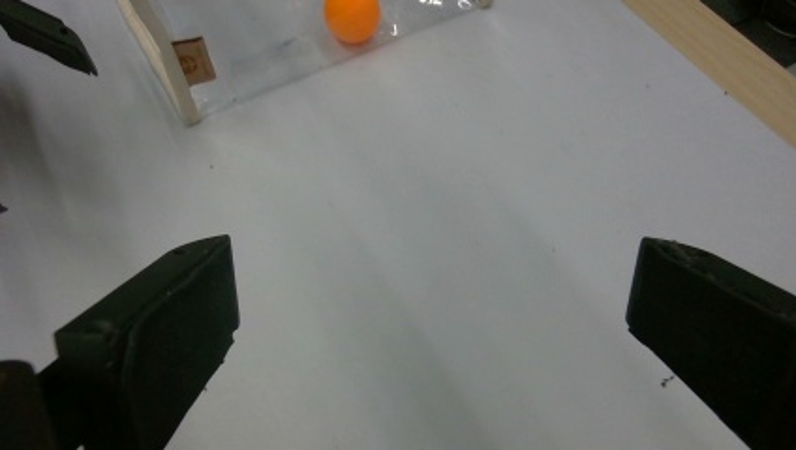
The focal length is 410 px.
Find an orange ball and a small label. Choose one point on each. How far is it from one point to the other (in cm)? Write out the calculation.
Orange ball: pixel (346, 25), depth ≈ 28.4 cm
Small label: pixel (188, 49), depth ≈ 22.5 cm
Gap in the image plane ≈ 9.1 cm
Depth gap = 28.4 - 22.5 = 5.9 cm
Total distance = √(gap in the image plane² + depth gap²) = √(9.1² + 5.9²) = 10.8 cm
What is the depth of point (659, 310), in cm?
8.1
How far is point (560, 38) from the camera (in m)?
0.32
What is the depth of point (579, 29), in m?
0.33
